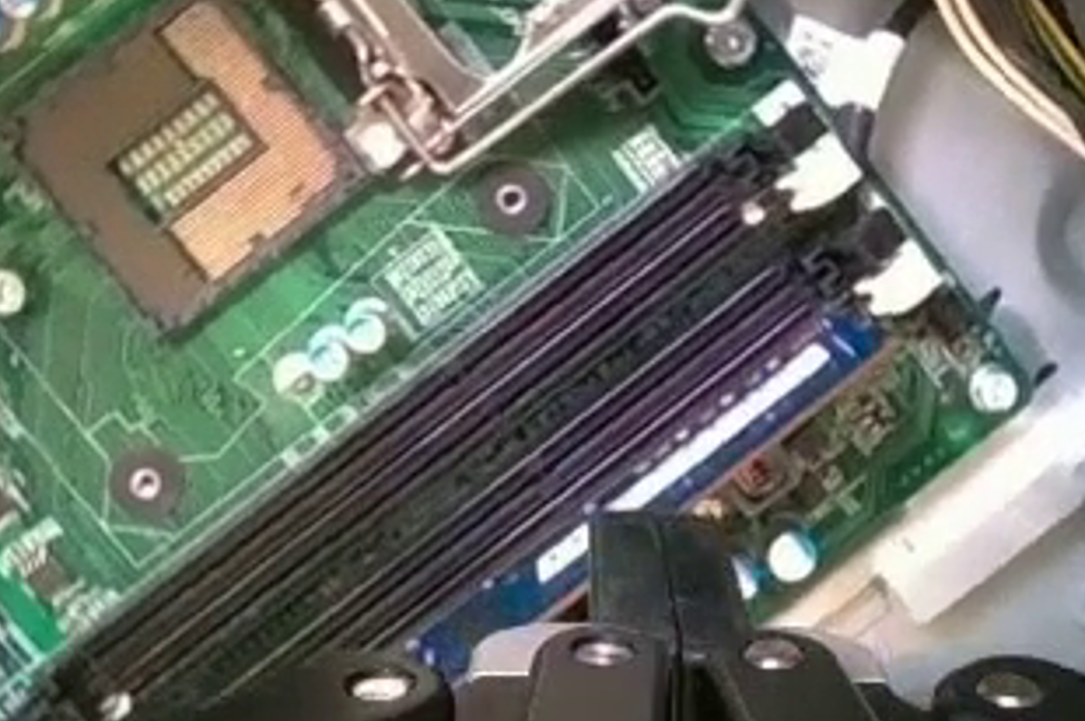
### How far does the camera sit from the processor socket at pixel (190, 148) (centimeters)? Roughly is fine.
Approx. 22cm

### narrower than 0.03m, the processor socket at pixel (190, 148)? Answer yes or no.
No

